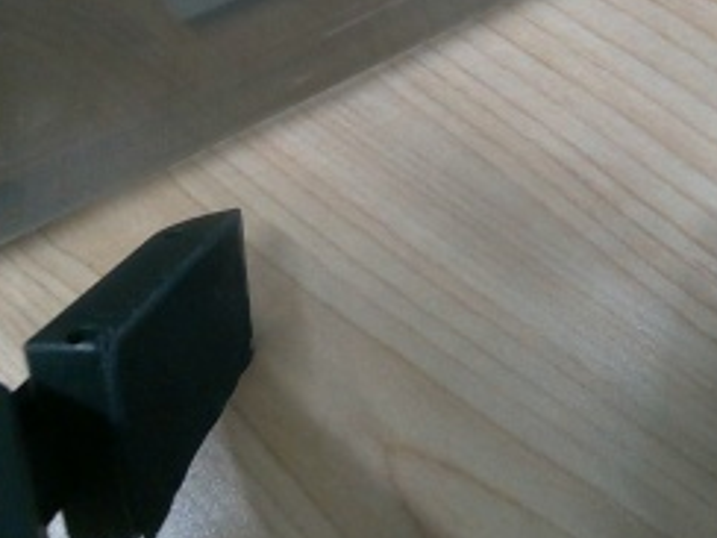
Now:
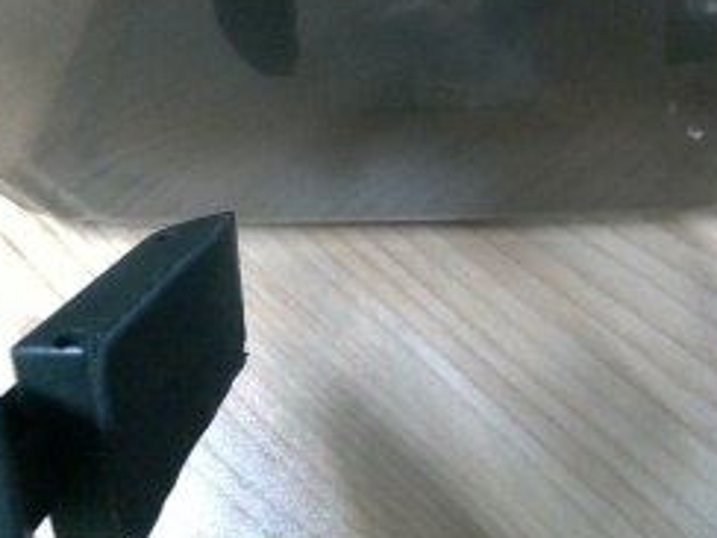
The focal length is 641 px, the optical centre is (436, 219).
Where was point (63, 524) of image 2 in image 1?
on the gripper
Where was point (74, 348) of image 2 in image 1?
on the gripper
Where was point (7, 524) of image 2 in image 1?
on the gripper
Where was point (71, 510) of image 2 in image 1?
on the gripper
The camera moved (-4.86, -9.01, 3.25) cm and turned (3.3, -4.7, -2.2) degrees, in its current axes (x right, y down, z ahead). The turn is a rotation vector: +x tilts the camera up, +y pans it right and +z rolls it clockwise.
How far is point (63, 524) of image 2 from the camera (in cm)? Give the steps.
Same point in image 1: it moves with the camera, so can't triangulate
Depth by eye ~ 6.5 cm
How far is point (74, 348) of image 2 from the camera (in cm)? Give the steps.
Same point in image 1: it moves with the camera, so can't triangulate
Depth by eye ~ 6.0 cm
